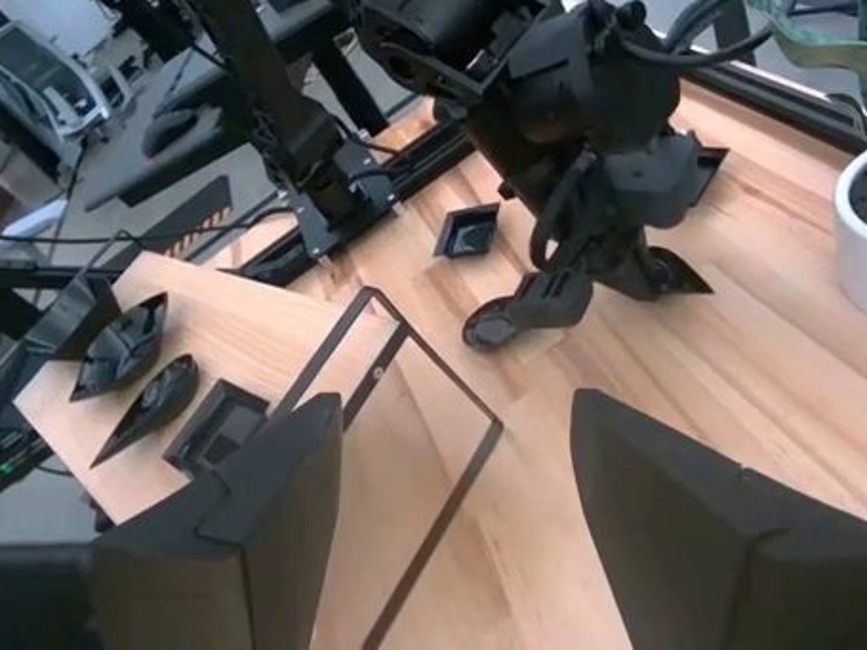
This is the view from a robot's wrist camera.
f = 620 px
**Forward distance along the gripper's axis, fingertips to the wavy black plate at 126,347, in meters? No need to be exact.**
0.35

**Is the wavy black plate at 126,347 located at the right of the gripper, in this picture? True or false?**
false

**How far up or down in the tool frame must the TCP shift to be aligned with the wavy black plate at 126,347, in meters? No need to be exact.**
down by 0.14

